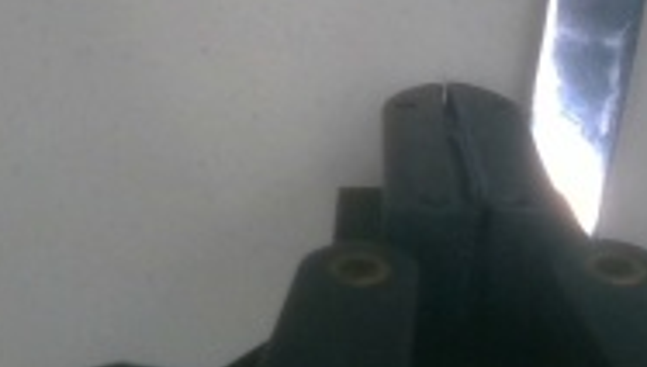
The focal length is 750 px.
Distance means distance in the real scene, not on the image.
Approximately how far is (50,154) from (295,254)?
0.135 ft

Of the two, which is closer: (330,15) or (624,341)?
(624,341)

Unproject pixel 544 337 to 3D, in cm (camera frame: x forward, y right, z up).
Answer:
(7.3, 2.1, -1.5)

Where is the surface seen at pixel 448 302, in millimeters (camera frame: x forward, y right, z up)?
(78, 13, -12)

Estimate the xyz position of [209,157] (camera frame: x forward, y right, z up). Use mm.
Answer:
(118, -17, 4)

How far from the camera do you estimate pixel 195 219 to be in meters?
0.12

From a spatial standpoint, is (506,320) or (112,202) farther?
(112,202)

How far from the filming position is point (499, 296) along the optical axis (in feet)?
0.26

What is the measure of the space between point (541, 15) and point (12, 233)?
0.09 meters

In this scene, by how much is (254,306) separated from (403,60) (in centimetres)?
4.4

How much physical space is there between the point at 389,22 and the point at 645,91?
4.2 centimetres

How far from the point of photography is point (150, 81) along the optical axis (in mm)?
119

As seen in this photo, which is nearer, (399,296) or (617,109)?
(399,296)

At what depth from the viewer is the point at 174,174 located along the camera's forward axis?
0.12 m

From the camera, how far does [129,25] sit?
119 millimetres

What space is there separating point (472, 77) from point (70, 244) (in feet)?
0.22

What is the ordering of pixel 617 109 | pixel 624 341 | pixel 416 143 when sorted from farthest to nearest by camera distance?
pixel 617 109 > pixel 416 143 > pixel 624 341

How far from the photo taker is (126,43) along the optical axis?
0.392ft

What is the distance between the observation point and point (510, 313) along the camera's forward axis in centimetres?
7.8

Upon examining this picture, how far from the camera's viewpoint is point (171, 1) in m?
0.12

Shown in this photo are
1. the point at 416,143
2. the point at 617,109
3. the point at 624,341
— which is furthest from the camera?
the point at 617,109

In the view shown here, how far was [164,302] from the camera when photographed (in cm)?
11.8

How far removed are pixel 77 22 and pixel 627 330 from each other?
94 mm
